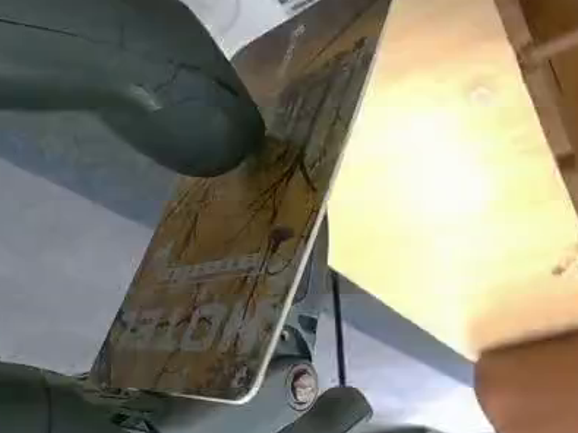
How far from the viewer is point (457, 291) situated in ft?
1.57

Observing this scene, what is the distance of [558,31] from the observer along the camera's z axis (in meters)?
0.12

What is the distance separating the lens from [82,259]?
2133 mm

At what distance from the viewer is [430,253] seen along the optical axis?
0.42 metres

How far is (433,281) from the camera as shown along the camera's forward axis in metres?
0.46

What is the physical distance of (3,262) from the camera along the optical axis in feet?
6.95

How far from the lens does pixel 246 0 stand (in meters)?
0.18

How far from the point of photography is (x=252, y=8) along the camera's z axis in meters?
0.18

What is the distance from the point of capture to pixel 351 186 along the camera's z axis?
0.34 metres
